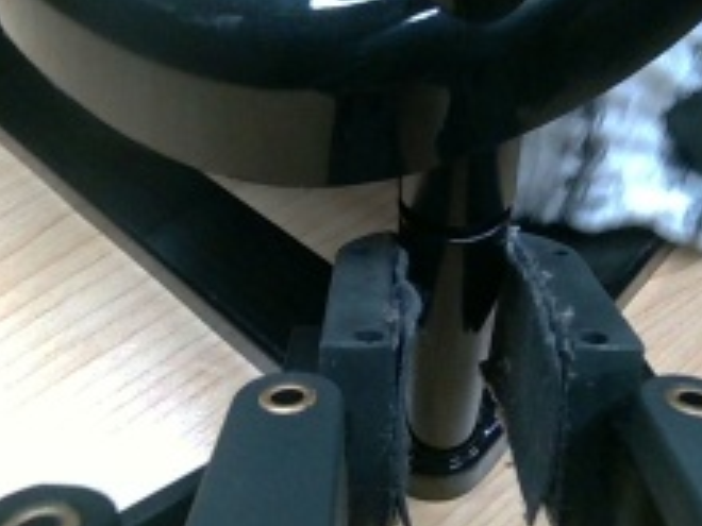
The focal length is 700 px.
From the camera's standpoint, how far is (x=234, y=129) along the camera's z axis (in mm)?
78

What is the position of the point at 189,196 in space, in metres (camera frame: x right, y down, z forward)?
(-0.044, -0.019, 0.194)

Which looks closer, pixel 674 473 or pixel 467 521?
pixel 674 473

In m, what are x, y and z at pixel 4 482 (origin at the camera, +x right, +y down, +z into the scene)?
(-0.076, 0.048, 0.155)

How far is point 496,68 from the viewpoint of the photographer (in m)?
0.068

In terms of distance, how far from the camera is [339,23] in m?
0.069

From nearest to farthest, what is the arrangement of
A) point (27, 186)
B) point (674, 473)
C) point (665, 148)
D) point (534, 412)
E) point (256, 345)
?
point (674, 473), point (534, 412), point (256, 345), point (665, 148), point (27, 186)

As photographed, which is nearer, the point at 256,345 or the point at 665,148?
the point at 256,345

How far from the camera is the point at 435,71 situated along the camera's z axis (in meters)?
0.069

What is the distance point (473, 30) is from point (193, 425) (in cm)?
12.2

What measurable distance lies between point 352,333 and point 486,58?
3.2 centimetres

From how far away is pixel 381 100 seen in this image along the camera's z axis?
7.1 cm

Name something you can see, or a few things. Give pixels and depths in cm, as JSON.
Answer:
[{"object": "red-topped post", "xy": [457, 266], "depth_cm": 9.0}]

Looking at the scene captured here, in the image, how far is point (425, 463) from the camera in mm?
128

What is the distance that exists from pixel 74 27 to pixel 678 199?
160mm

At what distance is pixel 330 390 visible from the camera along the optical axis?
0.235ft

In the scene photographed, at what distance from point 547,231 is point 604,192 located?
0.060 feet

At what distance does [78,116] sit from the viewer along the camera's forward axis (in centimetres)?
21.7
